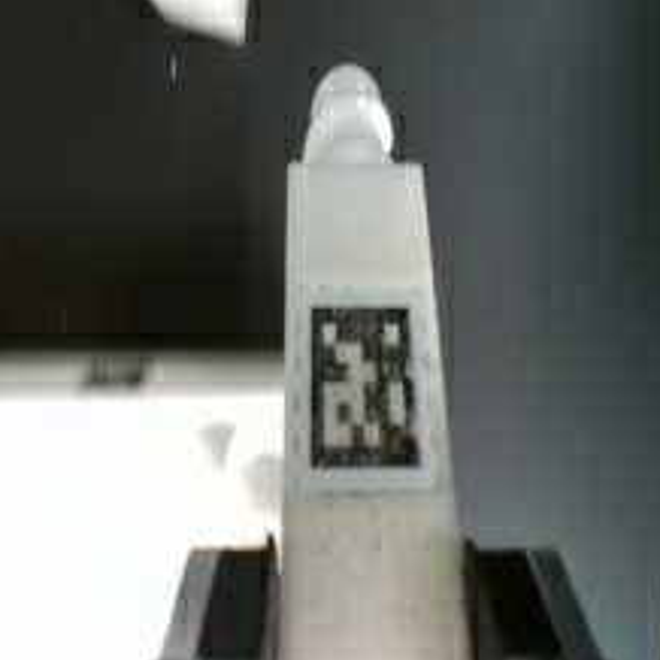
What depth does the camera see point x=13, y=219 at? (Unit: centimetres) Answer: 18.8 cm
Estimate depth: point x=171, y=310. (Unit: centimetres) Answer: 19.9 cm
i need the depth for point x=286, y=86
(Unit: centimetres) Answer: 19.3 cm
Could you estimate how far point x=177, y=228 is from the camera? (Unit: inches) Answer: 7.7 in
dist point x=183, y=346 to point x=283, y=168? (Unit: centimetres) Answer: 5.9 cm
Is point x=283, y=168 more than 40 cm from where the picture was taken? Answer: no
